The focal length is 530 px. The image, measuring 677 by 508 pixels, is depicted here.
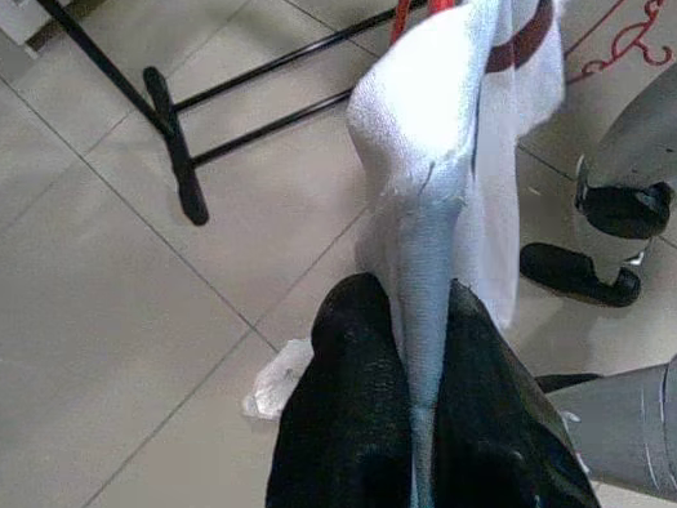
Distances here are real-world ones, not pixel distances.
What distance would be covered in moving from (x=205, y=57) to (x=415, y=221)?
1095 mm

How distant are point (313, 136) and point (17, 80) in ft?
2.20

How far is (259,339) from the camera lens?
2.813 ft

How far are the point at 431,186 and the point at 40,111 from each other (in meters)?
1.23

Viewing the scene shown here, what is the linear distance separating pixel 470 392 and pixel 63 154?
1.15 meters

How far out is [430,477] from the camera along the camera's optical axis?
0.06 m

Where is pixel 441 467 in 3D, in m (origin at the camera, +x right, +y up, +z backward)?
(0.012, -0.026, -0.062)

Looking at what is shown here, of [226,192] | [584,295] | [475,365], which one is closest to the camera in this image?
[475,365]

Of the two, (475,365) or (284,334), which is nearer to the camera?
(475,365)

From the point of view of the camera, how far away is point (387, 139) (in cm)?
7.5

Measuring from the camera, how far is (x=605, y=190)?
0.50 meters

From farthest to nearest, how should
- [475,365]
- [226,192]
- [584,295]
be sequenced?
[226,192] → [584,295] → [475,365]

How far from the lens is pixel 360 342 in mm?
67

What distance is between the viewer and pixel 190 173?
37.37 inches

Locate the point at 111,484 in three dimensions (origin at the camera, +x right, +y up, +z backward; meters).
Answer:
(-0.356, -0.362, -0.825)

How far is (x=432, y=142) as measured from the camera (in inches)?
2.72

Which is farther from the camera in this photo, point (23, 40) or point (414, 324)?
point (23, 40)

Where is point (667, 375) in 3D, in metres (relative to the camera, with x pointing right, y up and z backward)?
(0.195, -0.073, -0.300)

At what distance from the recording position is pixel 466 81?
0.240ft

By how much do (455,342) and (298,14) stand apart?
3.612 feet

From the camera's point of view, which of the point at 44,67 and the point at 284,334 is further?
the point at 44,67

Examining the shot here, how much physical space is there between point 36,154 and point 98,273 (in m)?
0.31

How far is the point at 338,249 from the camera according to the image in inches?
34.90
